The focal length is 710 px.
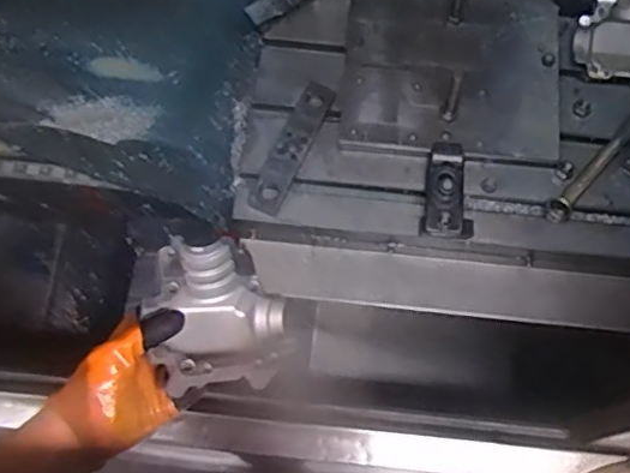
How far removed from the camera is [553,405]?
106.4 cm

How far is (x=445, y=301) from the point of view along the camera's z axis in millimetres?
997

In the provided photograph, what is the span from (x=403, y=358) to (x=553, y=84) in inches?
18.99

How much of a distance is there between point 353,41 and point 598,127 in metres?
0.368

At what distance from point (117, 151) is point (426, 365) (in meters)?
0.597

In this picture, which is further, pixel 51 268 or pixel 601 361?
pixel 51 268

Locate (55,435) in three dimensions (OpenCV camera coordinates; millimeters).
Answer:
(-210, 161, 593)

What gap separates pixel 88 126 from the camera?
1.231 m

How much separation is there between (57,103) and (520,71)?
0.765 metres

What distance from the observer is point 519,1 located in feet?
3.425

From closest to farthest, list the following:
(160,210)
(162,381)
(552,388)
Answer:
(162,381) → (552,388) → (160,210)

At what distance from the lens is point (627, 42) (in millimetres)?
989

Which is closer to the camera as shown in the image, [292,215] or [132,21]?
[292,215]

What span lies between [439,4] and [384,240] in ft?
1.193

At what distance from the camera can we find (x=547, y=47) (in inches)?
39.53

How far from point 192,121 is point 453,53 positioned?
17.13 inches

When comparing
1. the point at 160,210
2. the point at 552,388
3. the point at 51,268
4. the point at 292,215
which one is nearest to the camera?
the point at 292,215

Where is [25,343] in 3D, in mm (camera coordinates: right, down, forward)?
(-556, 207, 1414)

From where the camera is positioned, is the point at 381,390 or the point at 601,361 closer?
the point at 601,361

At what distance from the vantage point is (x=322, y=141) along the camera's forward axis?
0.973 m

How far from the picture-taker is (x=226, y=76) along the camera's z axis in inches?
45.84

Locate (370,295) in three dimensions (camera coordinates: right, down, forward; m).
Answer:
(0.079, 0.085, 1.011)

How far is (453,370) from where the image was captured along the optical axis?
1134 mm
